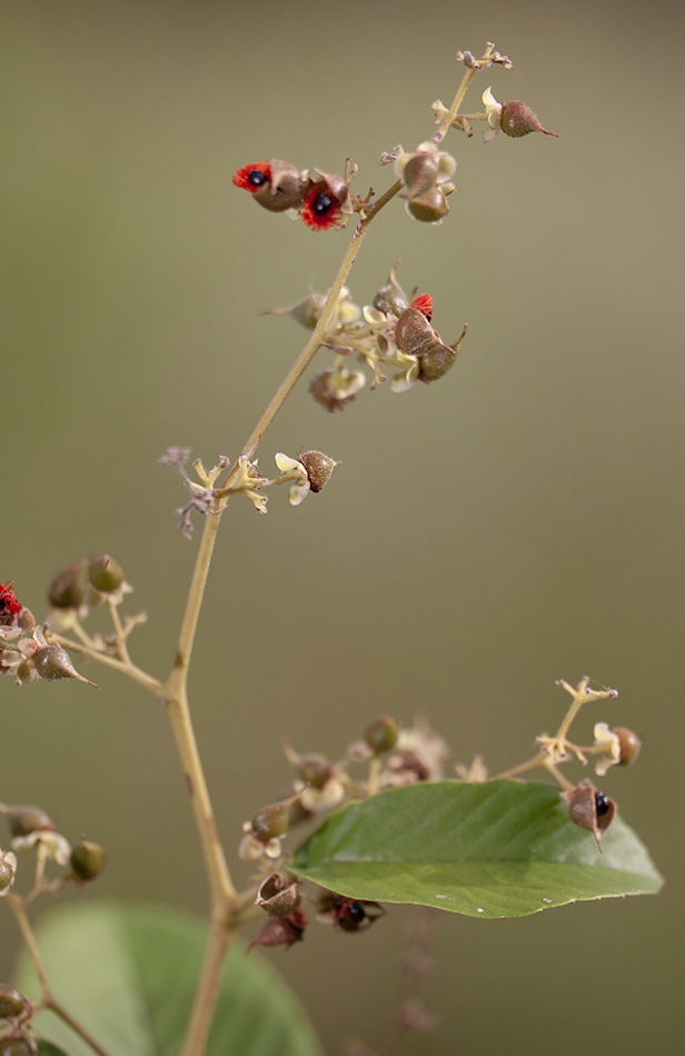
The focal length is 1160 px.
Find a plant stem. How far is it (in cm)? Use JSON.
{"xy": [200, 805], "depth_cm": 17.5}
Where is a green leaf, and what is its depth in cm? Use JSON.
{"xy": [473, 850], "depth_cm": 17.5}
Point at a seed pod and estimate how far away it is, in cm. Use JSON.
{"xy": [589, 808], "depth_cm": 16.5}
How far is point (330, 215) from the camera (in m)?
0.152
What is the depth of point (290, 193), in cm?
15.1
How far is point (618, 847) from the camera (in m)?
0.182
